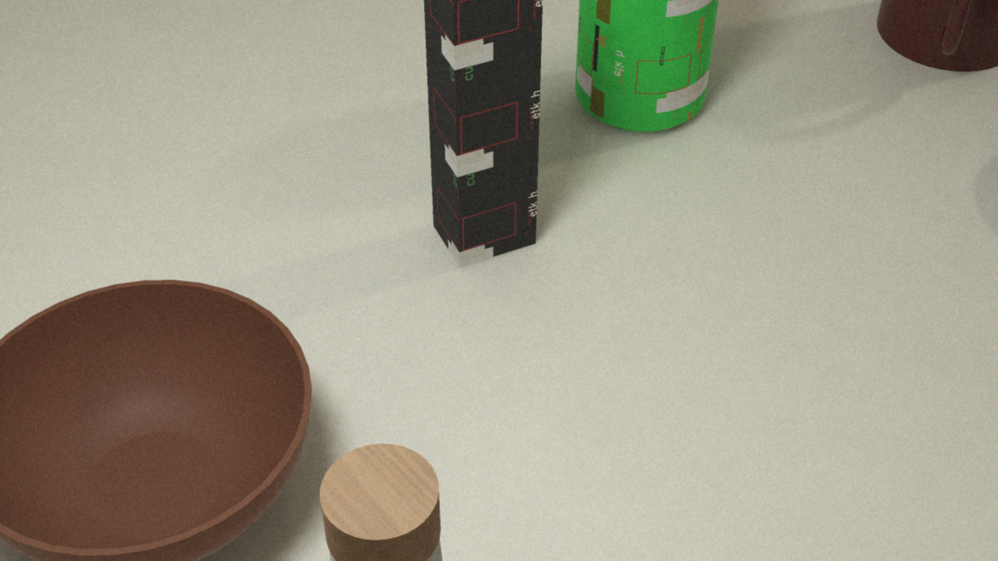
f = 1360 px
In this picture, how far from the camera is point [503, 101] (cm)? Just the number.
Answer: 66.8
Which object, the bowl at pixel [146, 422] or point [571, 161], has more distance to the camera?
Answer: point [571, 161]
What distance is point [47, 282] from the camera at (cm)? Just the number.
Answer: 72.5
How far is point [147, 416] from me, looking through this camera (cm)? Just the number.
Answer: 65.2
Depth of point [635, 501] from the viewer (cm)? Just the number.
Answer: 62.4
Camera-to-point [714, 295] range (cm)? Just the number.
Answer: 71.9
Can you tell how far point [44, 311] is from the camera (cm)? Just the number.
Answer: 62.6
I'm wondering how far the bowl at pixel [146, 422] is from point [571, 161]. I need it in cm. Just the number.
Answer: 29.2
